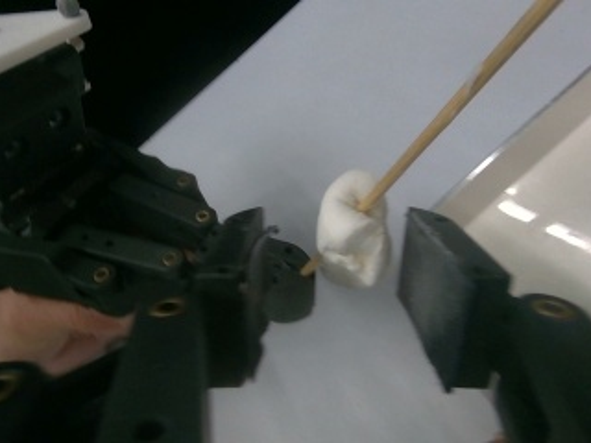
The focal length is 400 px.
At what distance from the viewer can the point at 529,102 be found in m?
0.204

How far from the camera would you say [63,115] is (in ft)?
0.468

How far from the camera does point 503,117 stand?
8.16 inches

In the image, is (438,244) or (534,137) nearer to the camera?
(438,244)

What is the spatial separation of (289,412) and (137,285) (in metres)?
0.095

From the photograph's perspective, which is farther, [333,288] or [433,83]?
[433,83]

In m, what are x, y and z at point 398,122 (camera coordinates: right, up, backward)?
(0.063, 0.061, -0.246)

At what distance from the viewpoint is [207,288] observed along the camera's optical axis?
0.233 ft

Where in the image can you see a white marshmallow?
[353, 239]

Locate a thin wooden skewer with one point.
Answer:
(458, 102)

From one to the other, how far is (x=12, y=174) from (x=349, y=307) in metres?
0.149

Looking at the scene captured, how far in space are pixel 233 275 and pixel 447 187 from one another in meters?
0.160

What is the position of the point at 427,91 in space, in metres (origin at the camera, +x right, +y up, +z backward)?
(0.081, 0.080, -0.247)

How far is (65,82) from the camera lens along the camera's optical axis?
0.137m

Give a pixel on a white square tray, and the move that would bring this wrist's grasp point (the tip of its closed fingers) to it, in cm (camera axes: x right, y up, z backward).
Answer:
(551, 111), offset (10.4, 5.5, -6.3)

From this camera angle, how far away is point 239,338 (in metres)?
0.074

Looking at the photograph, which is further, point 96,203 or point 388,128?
point 388,128

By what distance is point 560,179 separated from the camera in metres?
0.173

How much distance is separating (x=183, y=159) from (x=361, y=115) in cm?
17.7

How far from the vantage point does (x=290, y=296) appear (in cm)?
12.9
